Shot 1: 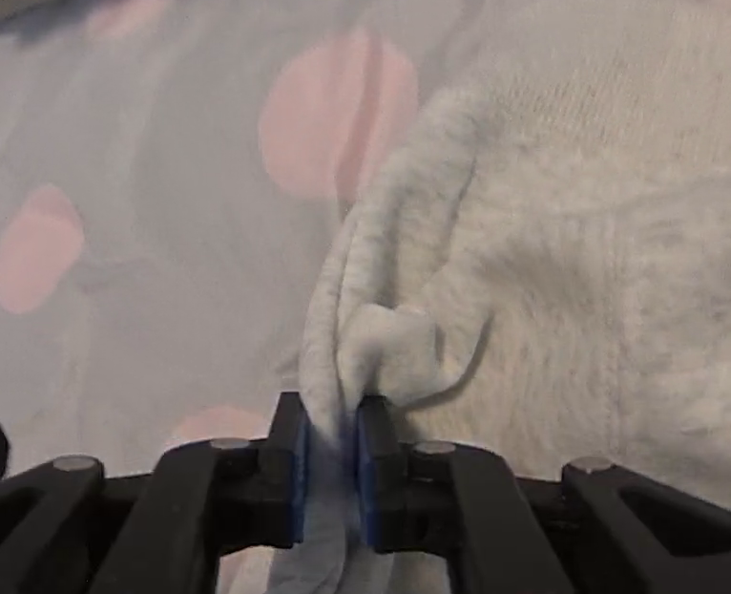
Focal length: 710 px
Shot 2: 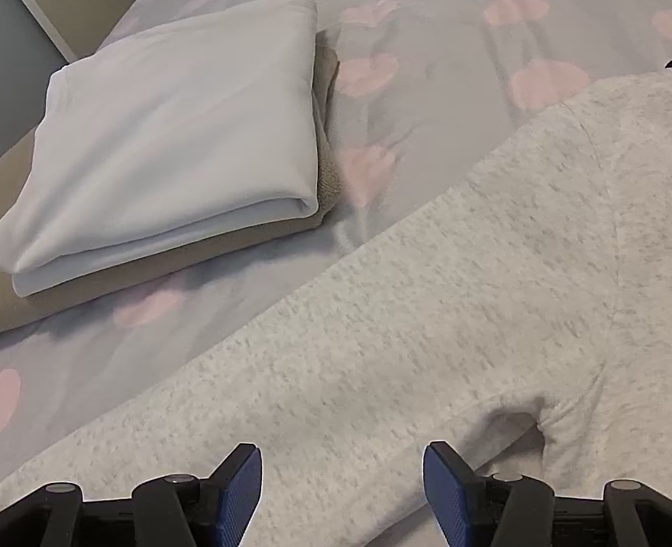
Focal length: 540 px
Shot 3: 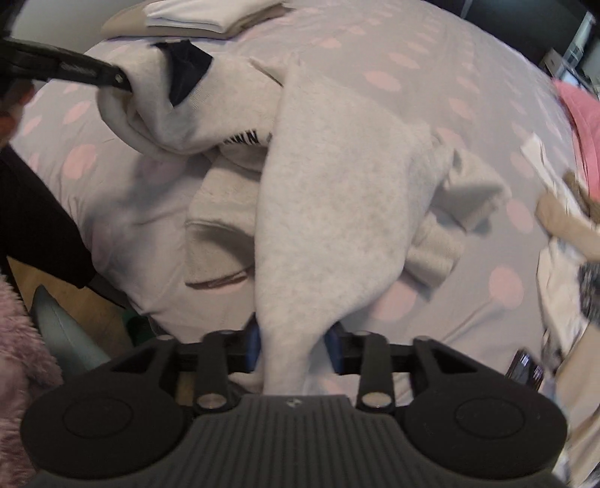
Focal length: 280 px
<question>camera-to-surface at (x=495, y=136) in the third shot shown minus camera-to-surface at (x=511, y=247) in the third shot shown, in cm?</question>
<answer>Around 10.1cm deeper.</answer>
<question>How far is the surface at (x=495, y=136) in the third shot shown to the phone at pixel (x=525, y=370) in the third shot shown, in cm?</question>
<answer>~44.4cm</answer>
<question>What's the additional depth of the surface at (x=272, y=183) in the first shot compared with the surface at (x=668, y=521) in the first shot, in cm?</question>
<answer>19.5cm, approximately.</answer>
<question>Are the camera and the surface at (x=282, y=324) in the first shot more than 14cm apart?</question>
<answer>yes</answer>
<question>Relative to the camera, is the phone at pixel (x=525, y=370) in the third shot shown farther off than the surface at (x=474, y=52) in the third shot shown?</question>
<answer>no</answer>
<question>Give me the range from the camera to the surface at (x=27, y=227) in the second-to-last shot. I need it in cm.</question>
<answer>Somewhere near 37.5cm.</answer>
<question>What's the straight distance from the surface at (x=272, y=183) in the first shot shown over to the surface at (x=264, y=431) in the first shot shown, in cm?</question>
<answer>Somewhere around 9.4cm.</answer>
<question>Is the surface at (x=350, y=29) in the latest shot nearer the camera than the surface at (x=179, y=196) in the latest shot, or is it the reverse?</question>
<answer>I'd say the surface at (x=179, y=196) in the latest shot.</answer>
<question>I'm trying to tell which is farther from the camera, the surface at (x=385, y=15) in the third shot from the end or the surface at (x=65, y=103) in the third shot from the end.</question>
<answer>The surface at (x=65, y=103) in the third shot from the end is deeper.</answer>
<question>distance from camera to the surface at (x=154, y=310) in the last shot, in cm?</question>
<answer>Close to 27.2cm.</answer>
